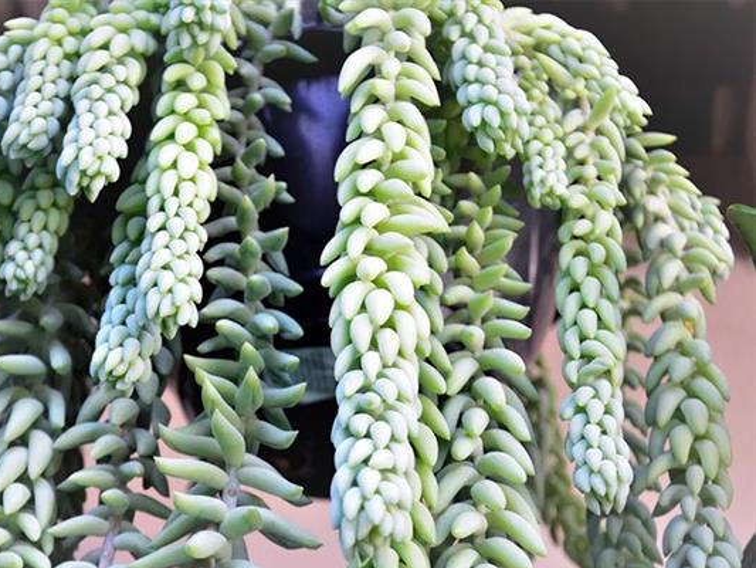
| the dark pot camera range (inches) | 20 |
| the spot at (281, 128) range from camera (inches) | 20 |
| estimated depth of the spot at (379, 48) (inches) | 17 |
